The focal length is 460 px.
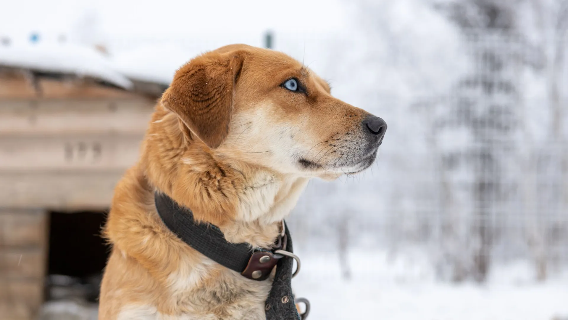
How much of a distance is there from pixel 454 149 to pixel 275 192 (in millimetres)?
4139

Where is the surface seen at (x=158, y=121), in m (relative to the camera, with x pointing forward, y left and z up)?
(1.85, 0.51, 0.15)

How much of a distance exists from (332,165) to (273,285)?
516mm

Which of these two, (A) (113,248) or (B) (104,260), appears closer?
(A) (113,248)

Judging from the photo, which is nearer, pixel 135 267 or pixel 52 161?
pixel 135 267

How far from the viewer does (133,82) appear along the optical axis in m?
3.75

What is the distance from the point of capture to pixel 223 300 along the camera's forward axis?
163 cm

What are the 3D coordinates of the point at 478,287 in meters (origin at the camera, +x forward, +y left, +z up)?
(5.41, -2.29, -1.50)

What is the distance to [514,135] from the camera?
5.46m

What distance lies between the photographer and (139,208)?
178 centimetres

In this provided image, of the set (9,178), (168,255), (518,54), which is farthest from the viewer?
(518,54)

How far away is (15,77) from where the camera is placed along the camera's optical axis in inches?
157

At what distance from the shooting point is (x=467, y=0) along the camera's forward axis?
23.0 ft

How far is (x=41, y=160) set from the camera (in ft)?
13.3

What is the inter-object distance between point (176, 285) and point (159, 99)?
0.85 meters

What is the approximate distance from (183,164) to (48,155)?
291 centimetres

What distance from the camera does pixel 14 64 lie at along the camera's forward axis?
3.71 m

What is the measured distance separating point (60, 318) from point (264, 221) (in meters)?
3.35

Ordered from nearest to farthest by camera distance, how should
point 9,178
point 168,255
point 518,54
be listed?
1. point 168,255
2. point 9,178
3. point 518,54

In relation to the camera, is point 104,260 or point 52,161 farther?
point 104,260

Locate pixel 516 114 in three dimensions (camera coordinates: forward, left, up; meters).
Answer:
(5.49, -2.78, 0.55)

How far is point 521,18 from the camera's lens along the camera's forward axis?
6.68 meters

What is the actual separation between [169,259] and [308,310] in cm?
62
